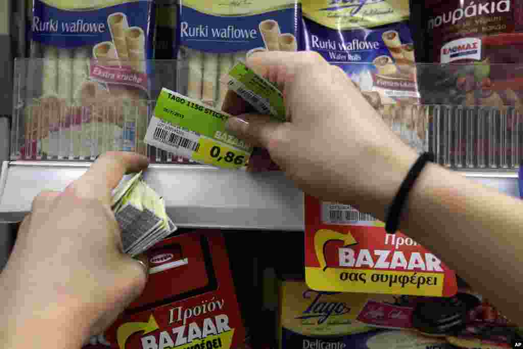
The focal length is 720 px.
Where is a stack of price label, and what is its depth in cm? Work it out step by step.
Position in the image: (140, 216)
Edge pixels: (131, 179), (148, 247)
Size in the image = √((148 − 131)² + (247 − 179)²) = 70 px
Actual size ≈ 4.9 cm
Depth = focal length × actual size / size in the image = 720 × 4.9 / 70 = 50.4 cm
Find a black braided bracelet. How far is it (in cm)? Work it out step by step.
Position in the image: (405, 192)
Edge pixels: (386, 230), (426, 153)
Size in the image = √((426 − 386)² + (230 − 153)²) = 87 px
Actual size ≈ 5.6 cm
Depth = focal length × actual size / size in the image = 720 × 5.6 / 87 = 46.3 cm
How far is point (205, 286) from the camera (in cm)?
59.1
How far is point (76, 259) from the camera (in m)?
0.470
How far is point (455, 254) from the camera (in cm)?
45.4
